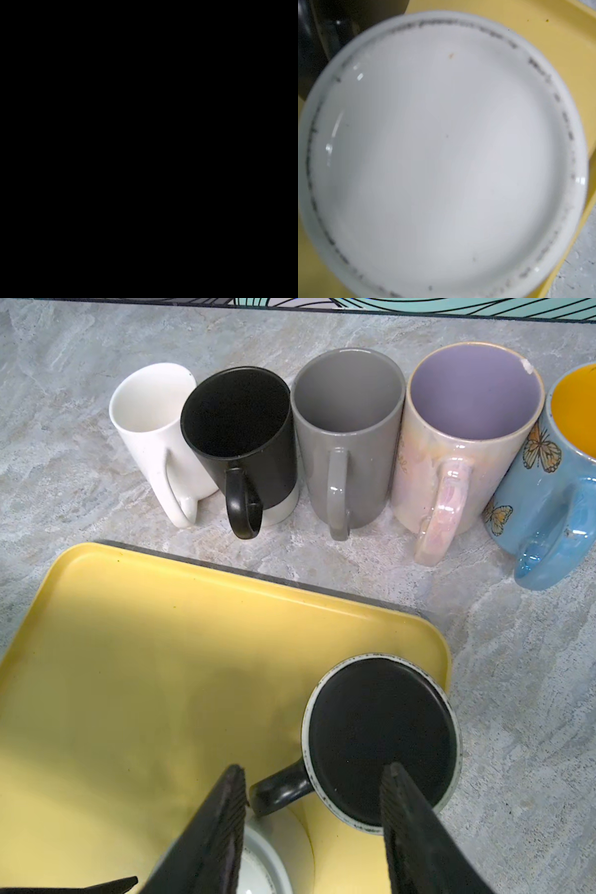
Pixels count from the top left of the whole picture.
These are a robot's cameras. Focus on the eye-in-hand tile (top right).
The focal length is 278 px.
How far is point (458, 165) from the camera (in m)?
0.072
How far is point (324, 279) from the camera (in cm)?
15.0
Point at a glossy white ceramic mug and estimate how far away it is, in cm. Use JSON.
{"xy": [440, 161], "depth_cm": 7.2}
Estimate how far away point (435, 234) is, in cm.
7.2
